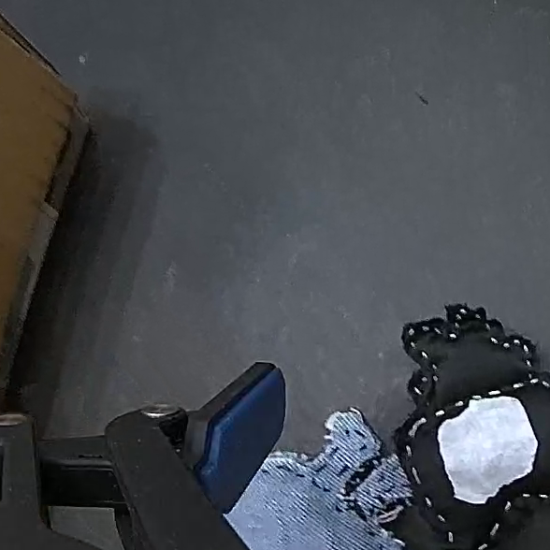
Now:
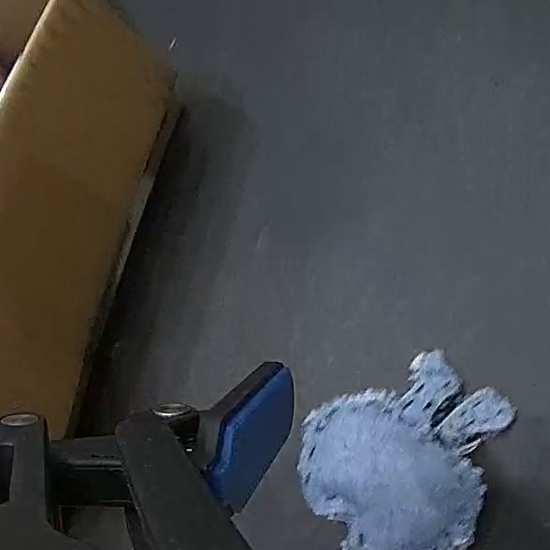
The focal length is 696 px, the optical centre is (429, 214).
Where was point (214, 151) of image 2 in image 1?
[120, 180]
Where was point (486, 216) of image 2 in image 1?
[409, 256]
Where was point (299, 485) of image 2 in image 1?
hidden
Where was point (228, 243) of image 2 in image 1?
[133, 283]
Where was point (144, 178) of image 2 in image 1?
[44, 212]
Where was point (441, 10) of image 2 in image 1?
[364, 20]
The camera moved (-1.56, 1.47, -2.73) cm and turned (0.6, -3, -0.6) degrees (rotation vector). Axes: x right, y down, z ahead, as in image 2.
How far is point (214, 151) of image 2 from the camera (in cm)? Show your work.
In image 1: (120, 180)
Lens distortion: too large to triangulate
Depth ≈ 28.6 cm
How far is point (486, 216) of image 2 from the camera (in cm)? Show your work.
In image 1: (409, 256)
Lens distortion: small
Without the rotation = (409, 256) rotated by (-0.6, 3, 0.6) degrees = (445, 263)
Parallax in y = 263 - 216 = 47 px
Pixels from centre = 263 - 214 = 49 px
Depth = (focal length * move down - pixels from centre * move ahead) / parallax = (696 * 1.47 - 49 * (-2.73)) / 47 = (1023.12 - (-133.77)) / 47 = 1156.89 / 47 = 24.6 cm
